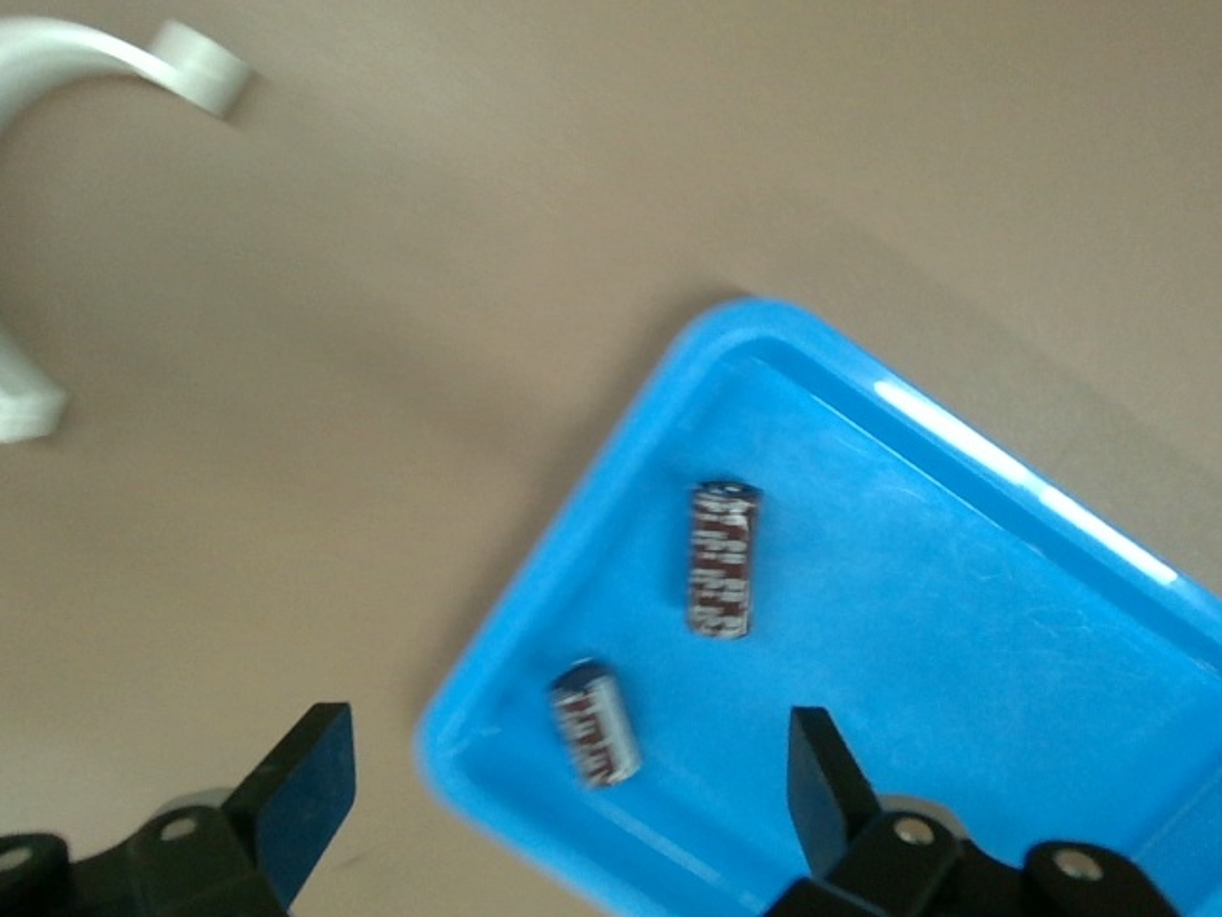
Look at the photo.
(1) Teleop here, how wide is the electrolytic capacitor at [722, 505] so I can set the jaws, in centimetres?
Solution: 2.3 cm
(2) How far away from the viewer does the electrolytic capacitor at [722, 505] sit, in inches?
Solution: 11.4 in
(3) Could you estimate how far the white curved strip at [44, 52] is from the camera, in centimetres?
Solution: 29.3 cm
